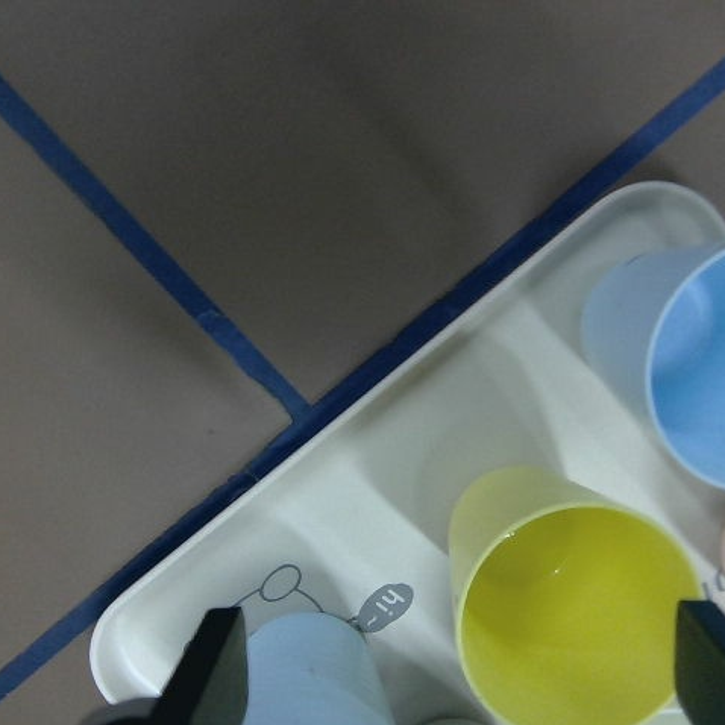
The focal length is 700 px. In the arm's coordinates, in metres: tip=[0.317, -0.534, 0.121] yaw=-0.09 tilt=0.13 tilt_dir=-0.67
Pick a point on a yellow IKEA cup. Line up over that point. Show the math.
Yellow IKEA cup: at (571, 584)
Spot straight below the gripper: (400, 455)
Offset right in the image ≈ 0.064 m
Offset up in the image ≈ -0.049 m
Image right, in the arm's axes = (cos(yaw), sin(yaw)) = (cos(-0.09), sin(-0.09)) = (0.996, -0.090)
Image up, in the arm's axes = (-sin(yaw), cos(yaw)) = (0.090, 0.996)
Move = offset right × image right + offset up × image up = 0.064 × (0.996, -0.090) + (-0.049) × (0.090, 0.996) = (0.059, -0.055) m
Goal = tip + move = (0.317, -0.534) + (0.059, -0.055) = (0.376, -0.589) m
Distance to move = √(0.059² + (-0.055)²) = 0.081 m
Lined up to begin with (within 0.02 m)? 0.081 ≥ 0.02, so no
